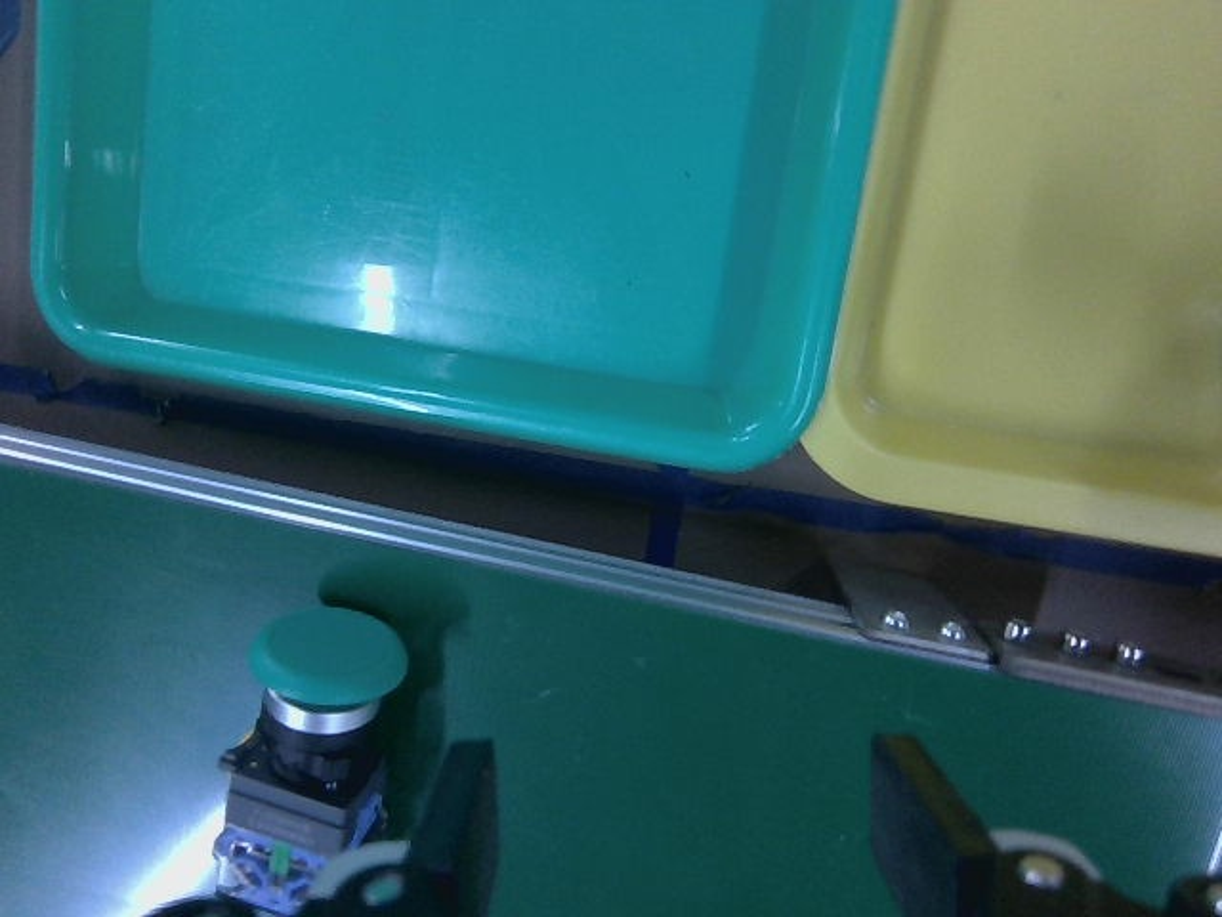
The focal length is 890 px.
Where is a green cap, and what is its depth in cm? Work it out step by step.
Pixel: (325, 658)
Edge pixels: (251, 657), (405, 657)
Size in the image = 405 - 251 = 154 px
Actual size ≈ 3.9 cm
Depth = focal length * actual size / size in the image = 890 * 3.9 / 154 = 22.5 cm
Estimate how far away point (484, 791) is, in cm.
13.8
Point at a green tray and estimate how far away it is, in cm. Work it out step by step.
Pixel: (554, 220)
Edge pixels: (35, 234), (852, 234)
Size in the image = 852 - 35 = 817 px
Actual size ≈ 25.0 cm
Depth = focal length * actual size / size in the image = 890 * 25.0 / 817 = 27.2 cm
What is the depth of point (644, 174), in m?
0.27
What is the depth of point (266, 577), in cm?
24.1
